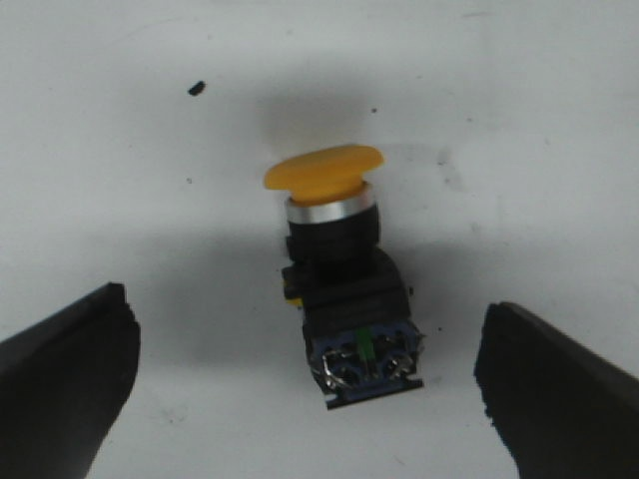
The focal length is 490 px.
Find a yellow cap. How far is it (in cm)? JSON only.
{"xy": [320, 177], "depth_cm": 14.8}
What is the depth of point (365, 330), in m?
0.152
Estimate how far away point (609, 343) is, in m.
0.188
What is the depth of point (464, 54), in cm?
17.0
